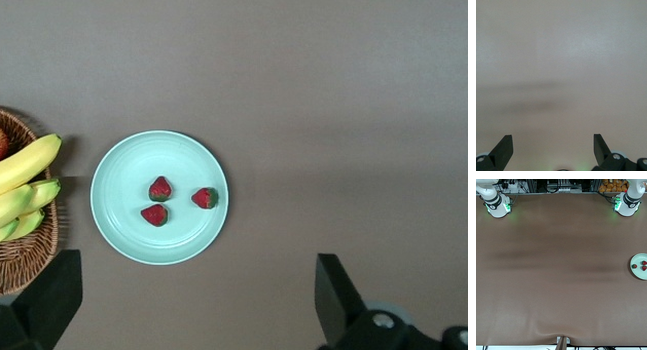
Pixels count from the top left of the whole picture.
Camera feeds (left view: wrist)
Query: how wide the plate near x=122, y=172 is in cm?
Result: 20.0 centimeters
